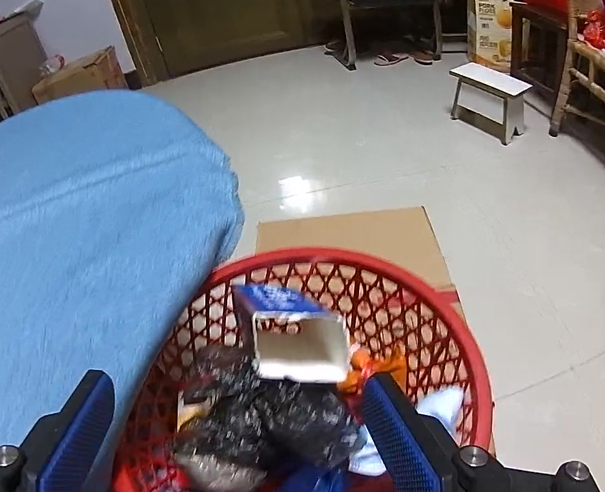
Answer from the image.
measured depth of the red lattice basket @ column 454, row 329 = 0.246 m.
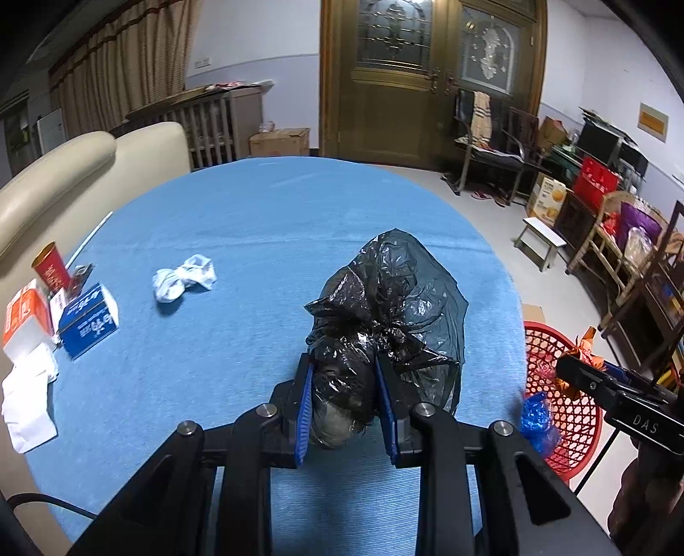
measured depth of the crumpled black plastic bag @ column 384, row 316 = 0.116 m.
